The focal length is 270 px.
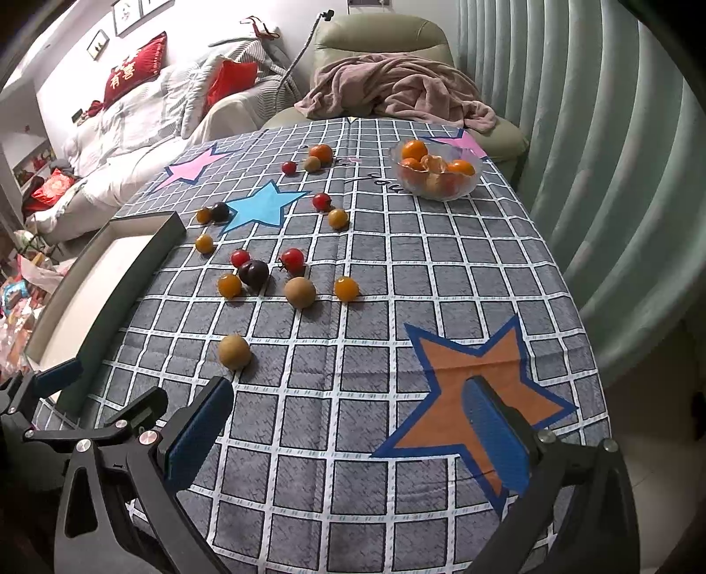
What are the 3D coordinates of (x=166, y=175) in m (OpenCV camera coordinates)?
(-0.427, -0.301, 0.490)

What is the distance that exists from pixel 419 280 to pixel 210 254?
231 mm

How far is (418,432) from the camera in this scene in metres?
0.162

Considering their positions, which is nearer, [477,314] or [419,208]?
[477,314]

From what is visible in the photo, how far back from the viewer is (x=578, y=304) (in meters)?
0.530

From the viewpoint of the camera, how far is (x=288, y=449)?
0.159m

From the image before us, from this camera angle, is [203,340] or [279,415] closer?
[279,415]

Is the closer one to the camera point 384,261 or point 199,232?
point 384,261

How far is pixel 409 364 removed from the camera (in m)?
0.192

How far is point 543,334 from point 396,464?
0.166 metres

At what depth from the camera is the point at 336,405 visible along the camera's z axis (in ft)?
0.581

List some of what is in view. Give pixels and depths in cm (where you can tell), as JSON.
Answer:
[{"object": "glass bowl", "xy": [435, 179]}, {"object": "orange star", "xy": [456, 375], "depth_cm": 18.3}, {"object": "tan ball", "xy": [235, 351], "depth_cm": 18.6}]

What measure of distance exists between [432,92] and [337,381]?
37.51 inches

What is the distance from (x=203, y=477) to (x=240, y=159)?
53.3cm

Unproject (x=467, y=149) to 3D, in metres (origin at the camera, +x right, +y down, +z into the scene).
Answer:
(0.173, -0.218, 0.316)

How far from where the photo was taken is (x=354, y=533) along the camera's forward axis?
122 millimetres

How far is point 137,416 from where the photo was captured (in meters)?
0.104

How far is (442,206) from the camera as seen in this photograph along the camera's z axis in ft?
1.020
